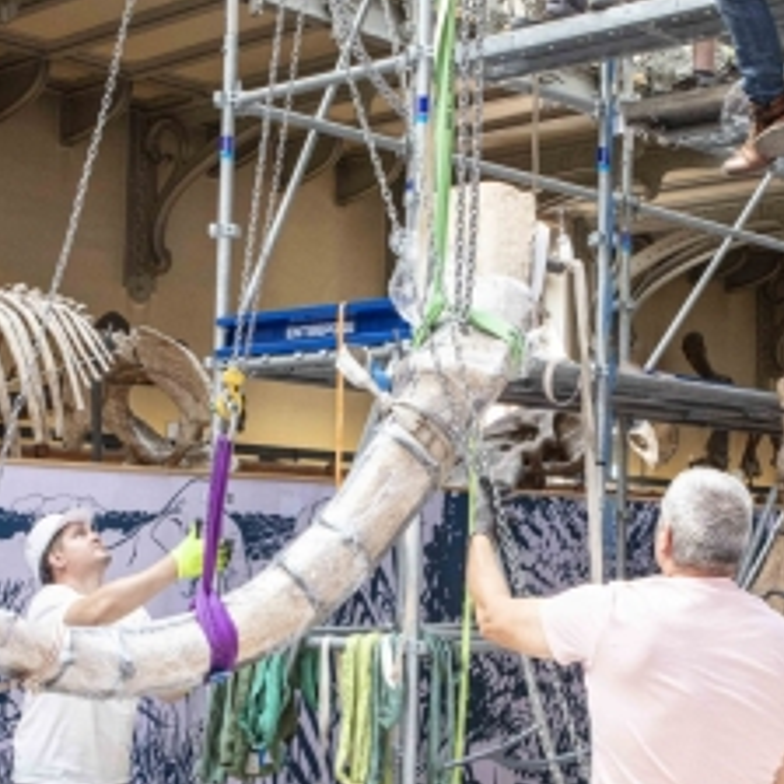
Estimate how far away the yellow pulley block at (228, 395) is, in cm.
466.4
